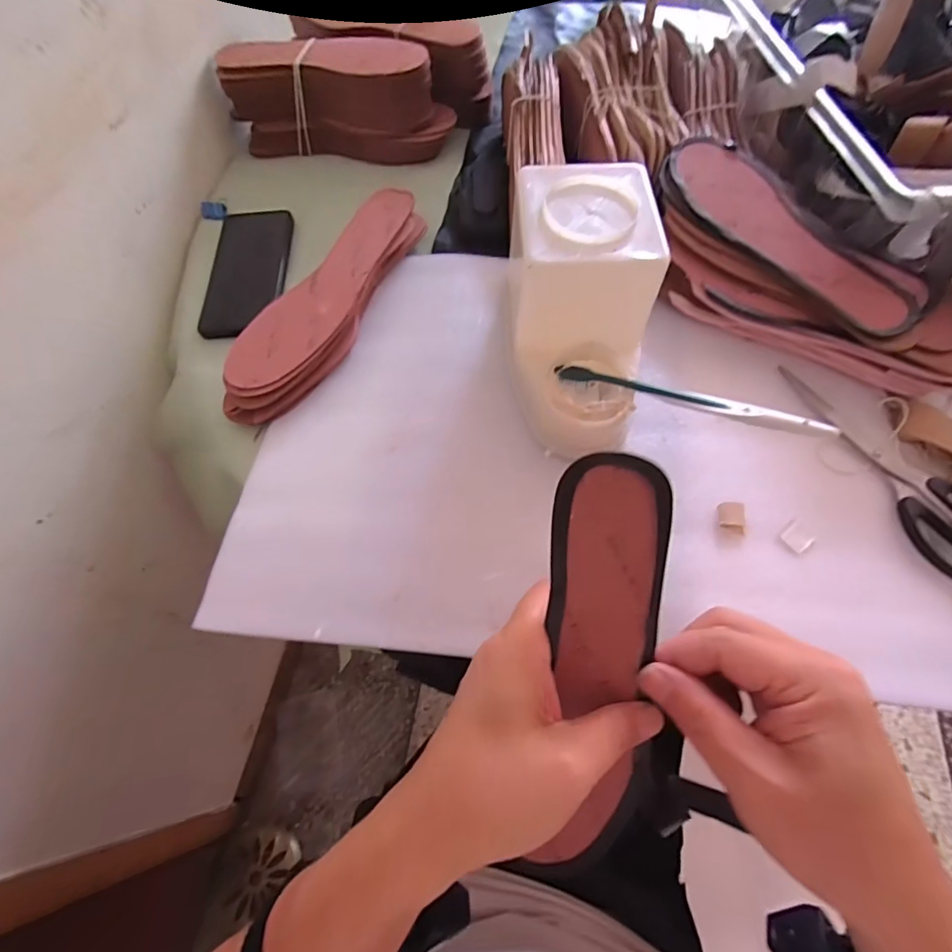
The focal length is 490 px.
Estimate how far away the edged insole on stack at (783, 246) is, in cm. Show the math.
Edge pixels: (671, 152), (913, 326)
Actual size across the line of sight ≈ 25.2 cm
Apparent size = √((913 − 671)² + (326 − 152)²) = 298 px
Distance = focal length × actual size / apparent size = 490 × 25.2 / 298 = 41.4 cm
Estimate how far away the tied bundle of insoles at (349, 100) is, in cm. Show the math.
Edge pixels: (233, 113), (455, 113)
Actual size across the line of sight ≈ 25.6 cm
Apparent size = 455 − 233 = 222 px
Distance = focal length × actual size / apparent size = 490 × 25.6 / 222 = 56.5 cm
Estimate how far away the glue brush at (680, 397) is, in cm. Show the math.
Edge pixels: (555, 369), (840, 432)
Actual size across the line of sight ≈ 20.6 cm
Apparent size = √((840 − 555)² + (432 − 369)²) = 292 px
Distance = focal length × actual size / apparent size = 490 × 20.6 / 292 = 34.6 cm
